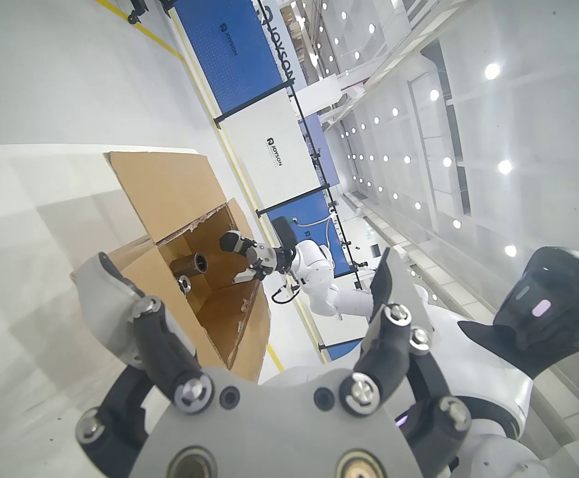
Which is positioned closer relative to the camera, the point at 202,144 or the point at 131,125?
the point at 131,125

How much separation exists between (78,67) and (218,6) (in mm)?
2424

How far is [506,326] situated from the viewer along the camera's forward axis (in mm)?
466

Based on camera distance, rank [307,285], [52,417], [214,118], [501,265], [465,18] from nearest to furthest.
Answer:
[52,417]
[307,285]
[214,118]
[465,18]
[501,265]

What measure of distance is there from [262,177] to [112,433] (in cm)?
336.4

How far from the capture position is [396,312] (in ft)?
0.27

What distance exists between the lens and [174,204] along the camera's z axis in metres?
0.33

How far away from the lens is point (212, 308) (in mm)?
538

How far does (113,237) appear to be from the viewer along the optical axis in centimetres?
38.4

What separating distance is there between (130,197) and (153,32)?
10.066ft

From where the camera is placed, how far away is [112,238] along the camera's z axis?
382mm

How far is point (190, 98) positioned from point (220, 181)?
1051mm

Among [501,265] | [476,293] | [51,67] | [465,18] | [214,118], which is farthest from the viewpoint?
[476,293]

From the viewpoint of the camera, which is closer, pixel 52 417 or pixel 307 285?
pixel 52 417

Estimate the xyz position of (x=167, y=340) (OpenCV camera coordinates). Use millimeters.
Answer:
(-41, 34, 70)

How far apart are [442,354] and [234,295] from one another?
0.47m

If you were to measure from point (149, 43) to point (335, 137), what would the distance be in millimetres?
6588

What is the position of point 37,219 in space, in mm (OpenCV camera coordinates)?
(-354, -28, 271)

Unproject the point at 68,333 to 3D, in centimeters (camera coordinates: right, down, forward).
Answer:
(-30.0, 12.9, 26.5)

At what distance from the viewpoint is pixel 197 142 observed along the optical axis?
232.6 centimetres

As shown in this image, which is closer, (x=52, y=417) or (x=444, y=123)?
(x=52, y=417)

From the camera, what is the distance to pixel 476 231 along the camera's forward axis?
507.6 cm

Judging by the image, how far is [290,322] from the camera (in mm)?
3338
